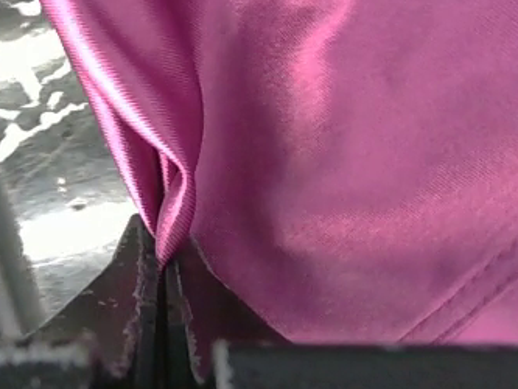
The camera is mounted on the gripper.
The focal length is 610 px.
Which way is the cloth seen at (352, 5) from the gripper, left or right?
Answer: For the cloth seen at (352, 5), it's right.
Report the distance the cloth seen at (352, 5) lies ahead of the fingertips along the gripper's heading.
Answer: About 23 millimeters along the axis.
